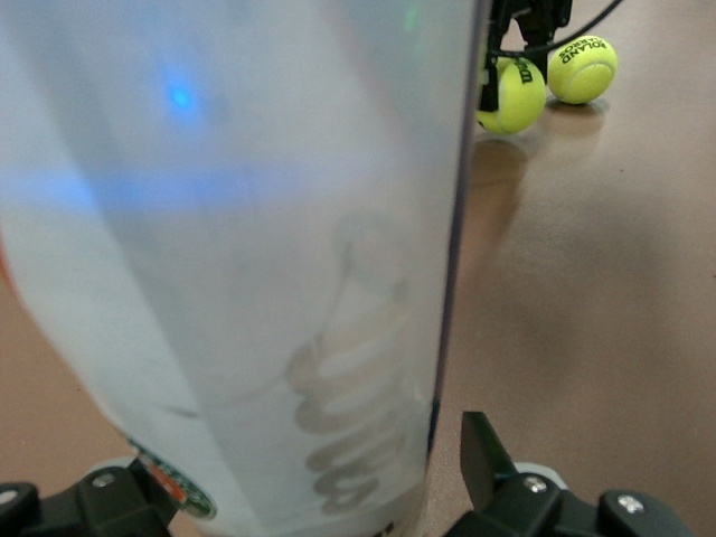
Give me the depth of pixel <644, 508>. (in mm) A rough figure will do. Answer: Somewhere near 93 mm.
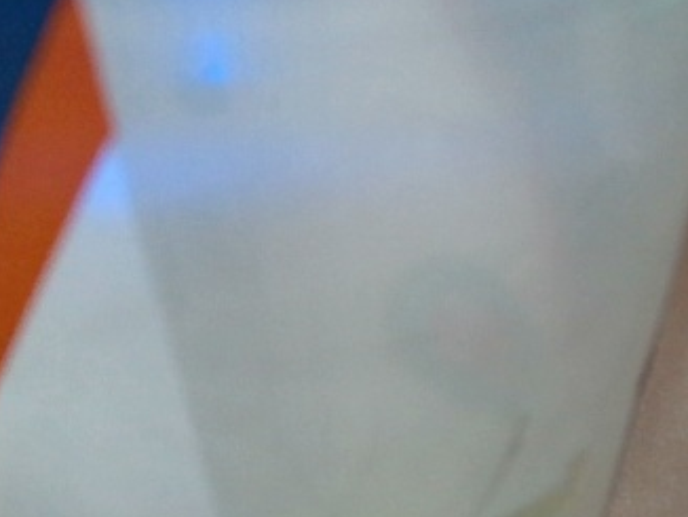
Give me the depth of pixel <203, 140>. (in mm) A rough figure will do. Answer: Somewhere near 65 mm.
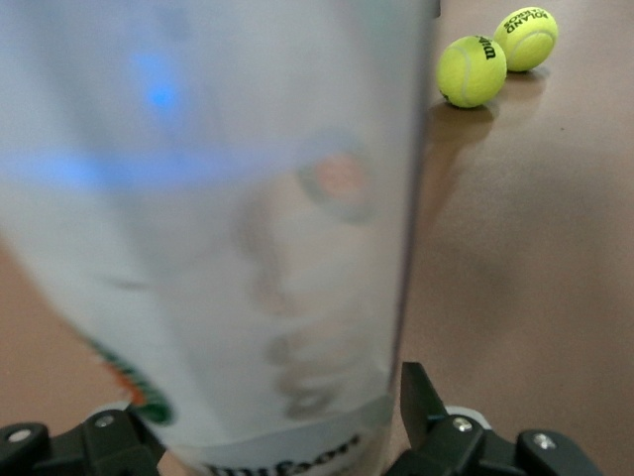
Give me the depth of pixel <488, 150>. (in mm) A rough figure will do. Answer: Somewhere near 331 mm.
